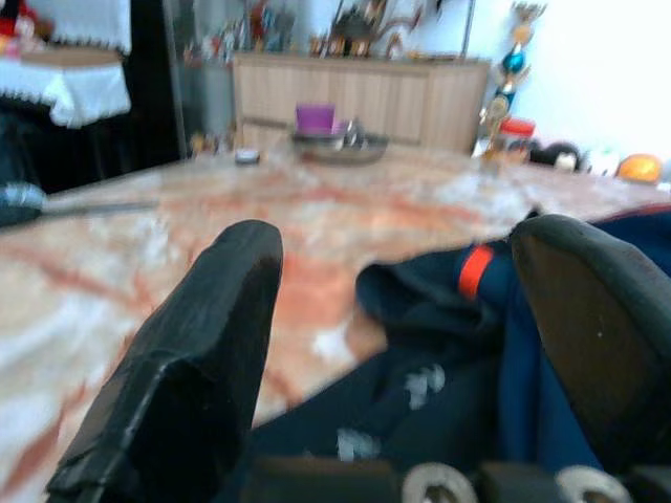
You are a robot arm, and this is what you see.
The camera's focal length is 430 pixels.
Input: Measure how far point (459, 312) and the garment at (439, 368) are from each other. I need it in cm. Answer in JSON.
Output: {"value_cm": 4.2}
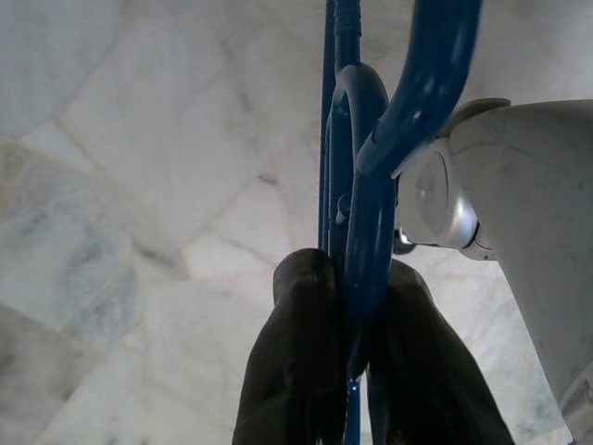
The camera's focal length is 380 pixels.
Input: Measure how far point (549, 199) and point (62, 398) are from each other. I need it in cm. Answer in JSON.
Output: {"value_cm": 95.5}
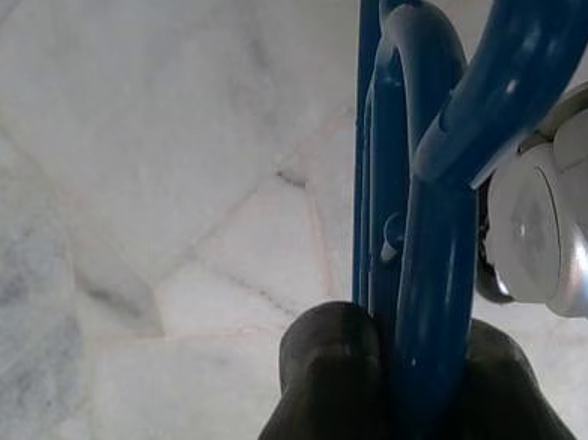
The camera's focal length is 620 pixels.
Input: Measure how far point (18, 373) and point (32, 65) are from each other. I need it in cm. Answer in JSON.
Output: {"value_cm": 36.5}
